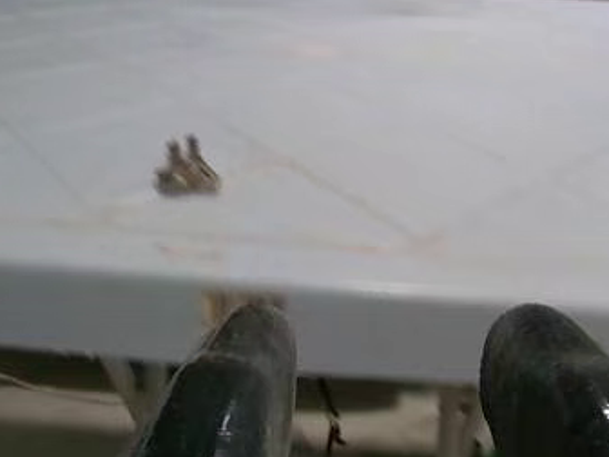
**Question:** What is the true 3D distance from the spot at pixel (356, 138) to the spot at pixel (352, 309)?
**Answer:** Around 17.4 cm

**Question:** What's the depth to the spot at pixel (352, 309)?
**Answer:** Around 27.0 cm

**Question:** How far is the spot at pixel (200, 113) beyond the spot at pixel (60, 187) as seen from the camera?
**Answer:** Around 10.9 cm

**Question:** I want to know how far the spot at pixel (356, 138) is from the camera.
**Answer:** Around 42.4 cm

